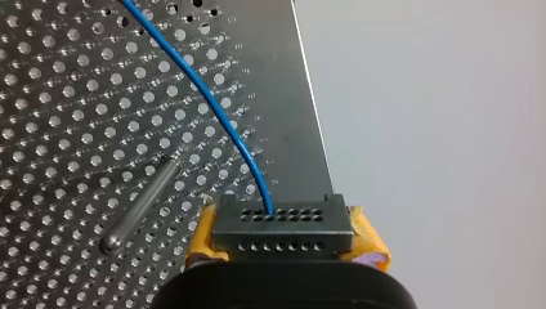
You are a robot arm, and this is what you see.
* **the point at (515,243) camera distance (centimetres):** 38.7
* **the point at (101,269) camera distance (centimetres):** 36.0
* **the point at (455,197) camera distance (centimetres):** 36.9
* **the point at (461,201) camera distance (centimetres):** 37.0
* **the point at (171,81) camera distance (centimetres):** 32.0
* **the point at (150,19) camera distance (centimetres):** 30.6
